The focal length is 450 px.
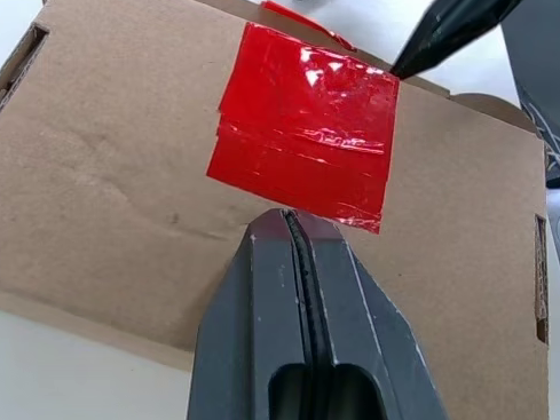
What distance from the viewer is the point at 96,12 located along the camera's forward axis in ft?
0.358

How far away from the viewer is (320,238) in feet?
0.251

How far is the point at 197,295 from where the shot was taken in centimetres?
9.2

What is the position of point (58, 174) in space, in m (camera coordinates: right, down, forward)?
(-0.047, -0.007, 0.093)

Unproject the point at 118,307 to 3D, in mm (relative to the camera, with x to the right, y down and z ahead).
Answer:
(-31, 19, 86)

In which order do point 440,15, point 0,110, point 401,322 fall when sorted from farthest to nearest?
point 440,15 → point 0,110 → point 401,322

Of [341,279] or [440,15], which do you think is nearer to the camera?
[341,279]

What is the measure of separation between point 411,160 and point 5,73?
0.102 m

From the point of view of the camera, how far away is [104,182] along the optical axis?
9.5cm

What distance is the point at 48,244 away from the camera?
8.7 cm

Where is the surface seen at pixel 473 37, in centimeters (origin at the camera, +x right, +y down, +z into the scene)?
(5.8, -5.2, 13.4)

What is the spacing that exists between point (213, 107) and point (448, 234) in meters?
0.066

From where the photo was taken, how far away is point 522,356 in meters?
0.107

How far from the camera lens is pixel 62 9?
107mm

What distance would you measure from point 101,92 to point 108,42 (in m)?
0.014

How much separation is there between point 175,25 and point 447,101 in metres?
0.081

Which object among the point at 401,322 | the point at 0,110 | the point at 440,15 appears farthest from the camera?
the point at 440,15

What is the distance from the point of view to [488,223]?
4.70 inches

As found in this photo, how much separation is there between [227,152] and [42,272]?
48 mm

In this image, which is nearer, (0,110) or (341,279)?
(341,279)

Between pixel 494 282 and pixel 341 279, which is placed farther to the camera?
pixel 494 282

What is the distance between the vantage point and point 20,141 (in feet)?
0.304

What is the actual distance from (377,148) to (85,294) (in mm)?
79
